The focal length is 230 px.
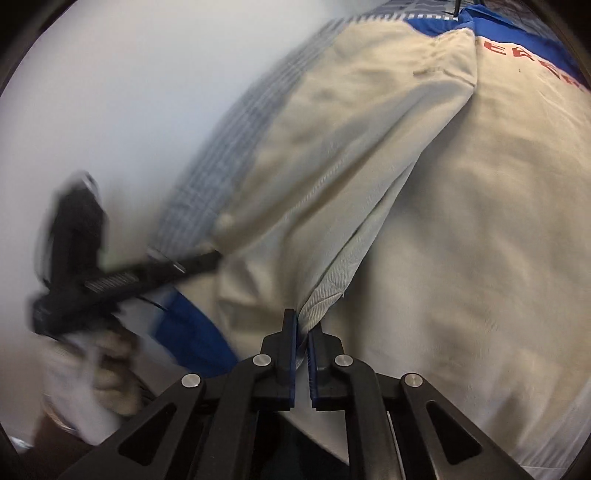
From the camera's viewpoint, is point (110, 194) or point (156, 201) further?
point (156, 201)

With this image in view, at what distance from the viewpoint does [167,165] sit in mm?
323

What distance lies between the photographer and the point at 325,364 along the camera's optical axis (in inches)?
3.05

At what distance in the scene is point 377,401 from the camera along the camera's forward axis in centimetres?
5.5

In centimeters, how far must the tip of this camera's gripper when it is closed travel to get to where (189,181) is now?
23.2

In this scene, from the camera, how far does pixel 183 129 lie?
0.32 m

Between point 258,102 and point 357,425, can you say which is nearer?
point 357,425

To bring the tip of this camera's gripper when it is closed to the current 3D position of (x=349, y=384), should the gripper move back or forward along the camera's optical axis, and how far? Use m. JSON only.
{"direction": "back", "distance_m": 0.063}

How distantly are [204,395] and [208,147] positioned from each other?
0.30 metres

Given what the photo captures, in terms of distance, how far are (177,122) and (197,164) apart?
13.3cm

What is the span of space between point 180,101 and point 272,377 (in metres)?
0.42

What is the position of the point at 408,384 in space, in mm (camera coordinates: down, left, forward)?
(44, -39, 61)

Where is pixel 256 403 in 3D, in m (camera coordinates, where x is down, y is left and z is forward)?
(0.050, 0.013, 0.064)

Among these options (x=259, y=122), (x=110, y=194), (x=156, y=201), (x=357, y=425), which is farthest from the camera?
(x=156, y=201)

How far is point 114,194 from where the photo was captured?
0.894 feet

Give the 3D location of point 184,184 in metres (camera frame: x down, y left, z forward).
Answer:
(-0.094, 0.147, 0.264)

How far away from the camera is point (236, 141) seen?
0.23m

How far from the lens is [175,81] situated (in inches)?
10.13

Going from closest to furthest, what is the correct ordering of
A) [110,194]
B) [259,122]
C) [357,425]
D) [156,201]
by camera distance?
[357,425], [259,122], [110,194], [156,201]

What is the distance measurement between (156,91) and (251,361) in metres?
0.41

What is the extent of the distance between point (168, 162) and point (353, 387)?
406 millimetres

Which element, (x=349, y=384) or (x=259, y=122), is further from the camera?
(x=259, y=122)

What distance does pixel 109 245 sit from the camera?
293 mm

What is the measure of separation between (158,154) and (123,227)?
13.7 centimetres

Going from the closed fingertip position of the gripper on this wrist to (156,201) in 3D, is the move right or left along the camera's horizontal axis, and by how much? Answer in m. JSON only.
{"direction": "left", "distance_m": 0.244}

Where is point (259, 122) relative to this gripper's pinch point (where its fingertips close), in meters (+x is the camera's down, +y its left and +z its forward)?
(-0.189, 0.042, 0.095)

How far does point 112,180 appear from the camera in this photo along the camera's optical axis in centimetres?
26.0
